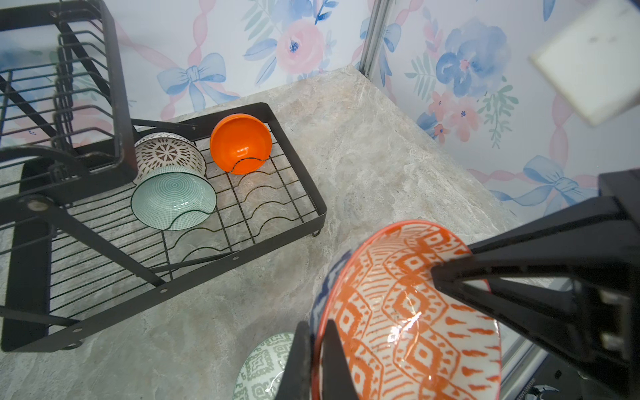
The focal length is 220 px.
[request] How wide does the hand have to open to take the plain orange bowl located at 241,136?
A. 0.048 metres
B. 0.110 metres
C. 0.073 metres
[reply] B.
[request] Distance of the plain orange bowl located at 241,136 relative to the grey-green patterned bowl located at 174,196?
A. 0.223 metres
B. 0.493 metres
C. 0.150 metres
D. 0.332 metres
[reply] C.
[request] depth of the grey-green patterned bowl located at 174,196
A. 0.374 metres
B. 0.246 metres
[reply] A.
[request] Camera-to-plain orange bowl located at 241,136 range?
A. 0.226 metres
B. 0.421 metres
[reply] B.
